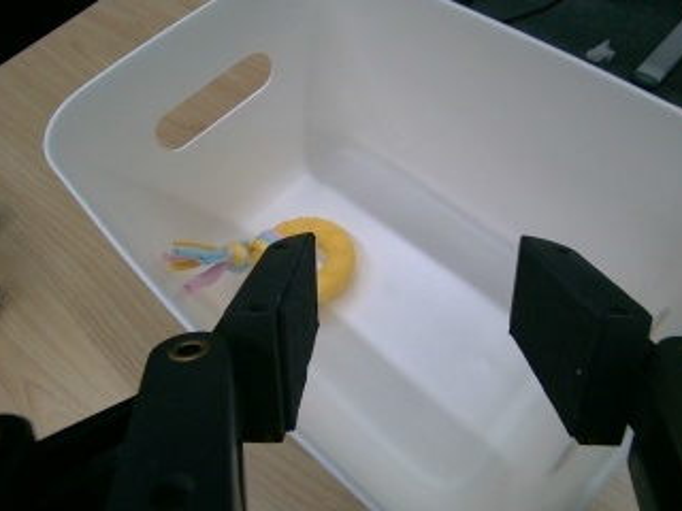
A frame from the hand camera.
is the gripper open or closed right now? the gripper is open.
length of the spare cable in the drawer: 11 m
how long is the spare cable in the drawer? 11 m
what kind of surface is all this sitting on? it's on a light wood-look surface.
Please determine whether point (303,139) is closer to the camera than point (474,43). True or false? false
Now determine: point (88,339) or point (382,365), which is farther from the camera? point (88,339)
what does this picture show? a black gripper is held over a white plastic bin with a yellow ring-shaped toy that has colorful fabric strips tied to it.
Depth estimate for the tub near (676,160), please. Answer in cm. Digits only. 18.7
